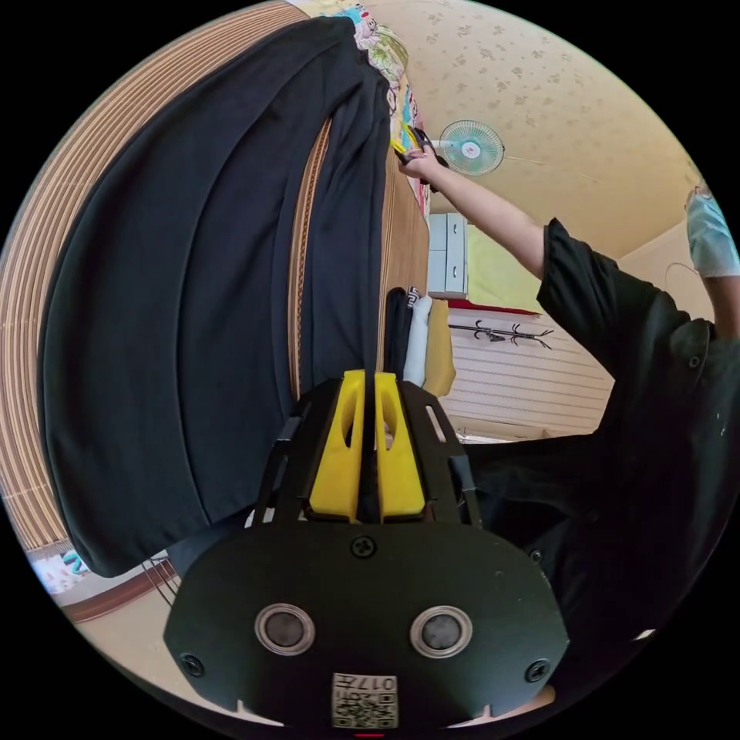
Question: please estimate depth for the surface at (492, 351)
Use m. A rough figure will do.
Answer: Approximately 2.8 m

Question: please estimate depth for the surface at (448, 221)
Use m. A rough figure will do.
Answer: Approximately 2.1 m

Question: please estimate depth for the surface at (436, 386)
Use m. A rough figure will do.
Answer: Approximately 1.0 m

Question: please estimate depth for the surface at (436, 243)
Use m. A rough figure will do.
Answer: Approximately 2.2 m

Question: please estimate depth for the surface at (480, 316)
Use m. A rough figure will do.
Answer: Approximately 2.7 m

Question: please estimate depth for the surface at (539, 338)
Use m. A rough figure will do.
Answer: Approximately 2.5 m

